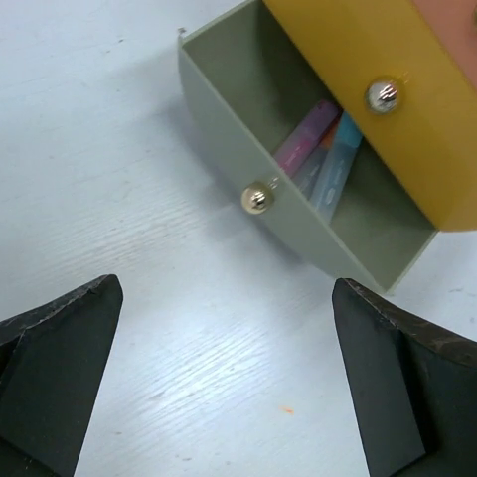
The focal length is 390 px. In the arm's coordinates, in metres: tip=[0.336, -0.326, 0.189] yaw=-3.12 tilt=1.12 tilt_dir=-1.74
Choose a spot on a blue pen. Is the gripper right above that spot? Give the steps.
Blue pen: pixel (338, 163)
Where the gripper would land: (156, 304)
Error right in the image ≈ 0.132 m
Error up in the image ≈ 0.112 m
Image right, in the arm's axes = (cos(yaw), sin(yaw)) = (cos(-3.12), sin(-3.12)) = (-1.000, -0.022)
Image up, in the arm's axes = (-sin(yaw), cos(yaw)) = (0.022, -1.000)
Move = error right · image right + error up · image up = 0.132 · (-1.000, -0.022) + 0.112 · (0.022, -1.000) = (-0.130, -0.115) m
Goal = tip + move = (0.336, -0.326) + (-0.130, -0.115) = (0.206, -0.441) m
Distance to move = √((-0.130)² + (-0.115)²) = 0.174 m
Lined up (within 0.02 m)? 0.174 ≥ 0.02, so no
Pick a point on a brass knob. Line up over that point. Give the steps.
Brass knob: pixel (258, 199)
Where the gripper would land: (156, 304)
Error right in the image ≈ 0.058 m
Error up in the image ≈ 0.071 m
Image right, in the arm's axes = (cos(yaw), sin(yaw)) = (cos(-3.12), sin(-3.12)) = (-1.000, -0.022)
Image up, in the arm's axes = (-sin(yaw), cos(yaw)) = (0.022, -1.000)
Move = error right · image right + error up · image up = 0.058 · (-1.000, -0.022) + 0.071 · (0.022, -1.000) = (-0.056, -0.072) m
Goal = tip + move = (0.336, -0.326) + (-0.056, -0.072) = (0.280, -0.398) m
Distance to move = √((-0.056)² + (-0.072)²) = 0.091 m
Already lined up (within 0.02 m)? 0.091 ≥ 0.02, so no
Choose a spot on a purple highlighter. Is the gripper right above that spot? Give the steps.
Purple highlighter: pixel (296, 149)
Where the gripper would land: (156, 304)
Error right in the image ≈ 0.103 m
Error up in the image ≈ 0.126 m
Image right, in the arm's axes = (cos(yaw), sin(yaw)) = (cos(-3.12), sin(-3.12)) = (-1.000, -0.022)
Image up, in the arm's axes = (-sin(yaw), cos(yaw)) = (0.022, -1.000)
Move = error right · image right + error up · image up = 0.103 · (-1.000, -0.022) + 0.126 · (0.022, -1.000) = (-0.100, -0.128) m
Goal = tip + move = (0.336, -0.326) + (-0.100, -0.128) = (0.236, -0.454) m
Distance to move = √((-0.100)² + (-0.128)²) = 0.162 m
Lined up (within 0.02 m)? 0.162 ≥ 0.02, so no
